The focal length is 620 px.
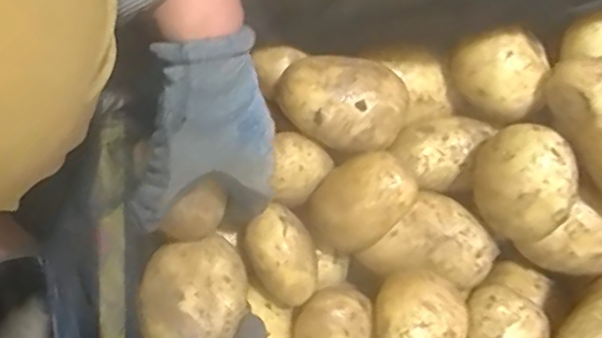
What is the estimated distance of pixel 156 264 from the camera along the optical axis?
43.2 cm

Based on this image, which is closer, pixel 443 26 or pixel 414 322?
pixel 414 322

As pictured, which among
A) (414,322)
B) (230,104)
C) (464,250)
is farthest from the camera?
(464,250)

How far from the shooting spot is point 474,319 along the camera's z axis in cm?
47.6

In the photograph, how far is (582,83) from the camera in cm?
48.0

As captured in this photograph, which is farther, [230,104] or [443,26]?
[443,26]

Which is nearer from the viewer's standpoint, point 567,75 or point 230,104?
point 230,104

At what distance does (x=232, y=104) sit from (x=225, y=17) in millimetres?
46

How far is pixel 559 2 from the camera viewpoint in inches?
19.66

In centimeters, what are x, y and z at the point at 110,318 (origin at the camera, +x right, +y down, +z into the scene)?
(-11.9, 9.4, 37.4)

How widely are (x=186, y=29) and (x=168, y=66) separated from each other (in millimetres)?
23

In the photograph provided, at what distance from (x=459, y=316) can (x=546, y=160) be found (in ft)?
0.407

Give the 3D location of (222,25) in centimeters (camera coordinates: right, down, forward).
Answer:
(-4.2, -7.5, 32.1)

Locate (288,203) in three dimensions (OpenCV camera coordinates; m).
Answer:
(-0.012, 0.026, 0.482)

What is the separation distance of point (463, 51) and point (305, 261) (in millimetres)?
209

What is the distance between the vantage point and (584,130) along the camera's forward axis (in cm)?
48.4

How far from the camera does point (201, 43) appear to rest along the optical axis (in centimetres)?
31.8

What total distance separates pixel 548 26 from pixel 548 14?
1.4 centimetres

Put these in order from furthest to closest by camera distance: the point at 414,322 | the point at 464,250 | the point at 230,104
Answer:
the point at 464,250
the point at 414,322
the point at 230,104

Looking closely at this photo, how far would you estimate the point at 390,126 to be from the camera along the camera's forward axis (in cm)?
47.4

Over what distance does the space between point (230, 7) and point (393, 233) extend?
0.245 metres

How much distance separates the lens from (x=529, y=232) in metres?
0.481

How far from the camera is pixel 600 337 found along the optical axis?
1.490 feet
